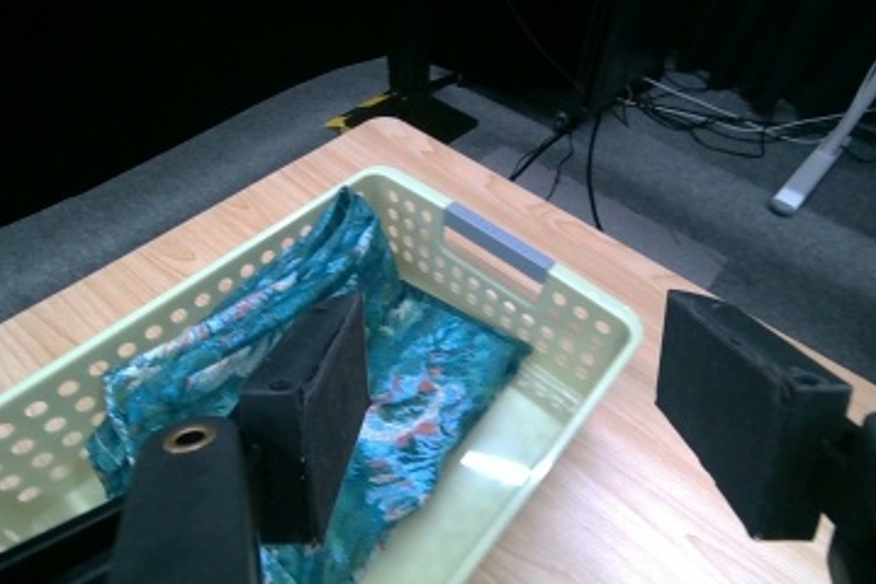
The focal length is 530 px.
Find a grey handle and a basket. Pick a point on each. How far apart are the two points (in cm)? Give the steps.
Grey handle: pixel (463, 220), depth ≈ 33.1 cm
Basket: pixel (23, 480), depth ≈ 26.3 cm
Gap in the image plane ≈ 26.0 cm
Depth gap = 33.1 - 26.3 = 6.8 cm
Total distance = √(gap in the image plane² + depth gap²) = √(26.0² + 6.8²) = 26.9 cm
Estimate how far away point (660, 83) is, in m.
1.860
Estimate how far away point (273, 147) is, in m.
1.531
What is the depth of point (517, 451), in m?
0.322
